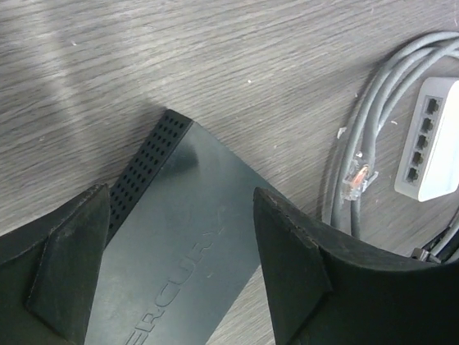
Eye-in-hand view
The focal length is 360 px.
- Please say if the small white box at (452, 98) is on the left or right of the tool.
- Looks like right.
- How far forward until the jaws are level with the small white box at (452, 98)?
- Looks like 12.5 centimeters.
